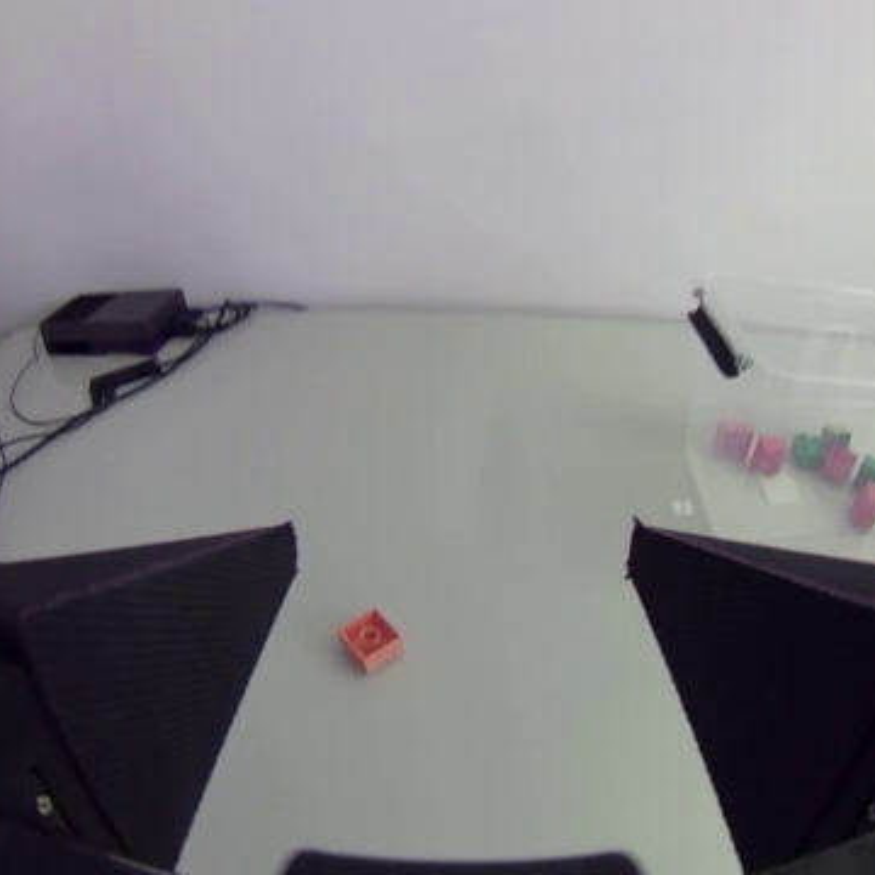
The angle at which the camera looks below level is 38°.
